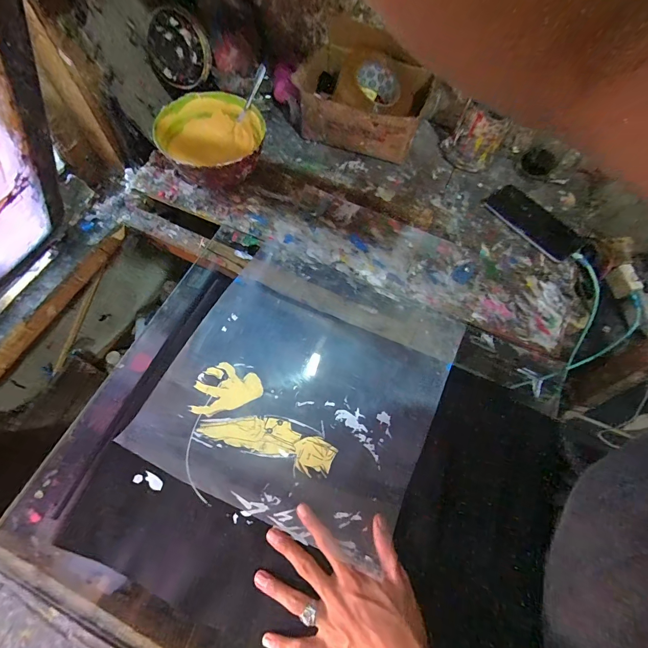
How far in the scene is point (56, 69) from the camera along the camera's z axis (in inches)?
22.28

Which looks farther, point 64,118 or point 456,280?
point 64,118

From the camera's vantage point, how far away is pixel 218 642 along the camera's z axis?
359mm

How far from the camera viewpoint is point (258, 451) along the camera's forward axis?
426mm

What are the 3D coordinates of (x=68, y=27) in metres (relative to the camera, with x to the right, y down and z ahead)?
(-0.399, -0.463, 0.550)

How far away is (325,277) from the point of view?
21.08 inches

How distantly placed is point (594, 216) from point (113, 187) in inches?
35.52

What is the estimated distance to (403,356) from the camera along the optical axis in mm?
488

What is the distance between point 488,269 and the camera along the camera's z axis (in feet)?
1.77

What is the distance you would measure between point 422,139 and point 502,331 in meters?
0.34

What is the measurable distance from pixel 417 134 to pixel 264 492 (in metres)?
0.58

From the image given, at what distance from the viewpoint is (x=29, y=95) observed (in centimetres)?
59.0

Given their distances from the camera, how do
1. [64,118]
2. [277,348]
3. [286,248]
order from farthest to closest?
[64,118] > [286,248] > [277,348]

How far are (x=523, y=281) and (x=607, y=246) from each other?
0.20 meters

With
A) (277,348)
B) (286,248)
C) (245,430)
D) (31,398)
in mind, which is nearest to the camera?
(245,430)

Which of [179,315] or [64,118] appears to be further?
[64,118]

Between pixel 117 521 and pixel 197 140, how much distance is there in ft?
1.86

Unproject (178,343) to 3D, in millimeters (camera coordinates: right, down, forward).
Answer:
(-209, 27, 505)

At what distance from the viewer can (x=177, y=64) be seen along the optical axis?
0.66 metres

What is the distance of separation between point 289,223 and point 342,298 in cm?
15.9

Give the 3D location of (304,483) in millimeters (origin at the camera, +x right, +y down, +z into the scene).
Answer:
(-23, 189, 417)

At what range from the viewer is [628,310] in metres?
0.63

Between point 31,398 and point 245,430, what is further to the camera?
point 31,398
